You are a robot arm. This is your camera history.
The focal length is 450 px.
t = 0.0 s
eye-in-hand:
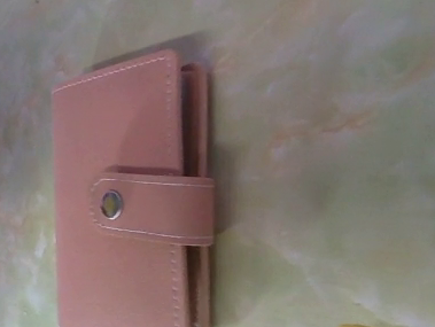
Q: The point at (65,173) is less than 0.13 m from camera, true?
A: no
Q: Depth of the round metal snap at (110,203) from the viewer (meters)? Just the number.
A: 0.156
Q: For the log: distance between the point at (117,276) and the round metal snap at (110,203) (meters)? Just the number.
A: 0.027
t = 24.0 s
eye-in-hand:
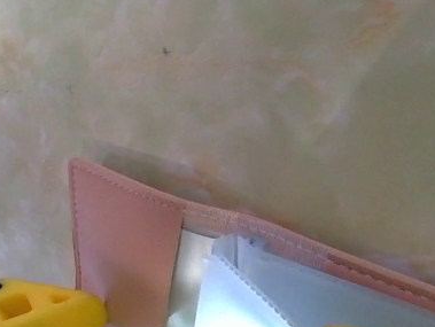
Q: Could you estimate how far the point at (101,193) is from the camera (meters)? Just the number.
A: 0.162
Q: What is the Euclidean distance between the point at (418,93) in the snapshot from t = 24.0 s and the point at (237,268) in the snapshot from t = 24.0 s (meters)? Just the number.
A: 0.065
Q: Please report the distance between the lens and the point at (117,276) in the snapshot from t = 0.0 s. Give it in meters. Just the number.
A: 0.161
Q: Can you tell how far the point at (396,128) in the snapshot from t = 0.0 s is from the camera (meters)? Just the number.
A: 0.122
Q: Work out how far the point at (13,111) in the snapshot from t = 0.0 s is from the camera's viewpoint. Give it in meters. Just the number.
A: 0.241
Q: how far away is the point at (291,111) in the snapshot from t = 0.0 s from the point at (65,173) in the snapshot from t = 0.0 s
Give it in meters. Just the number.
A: 0.096
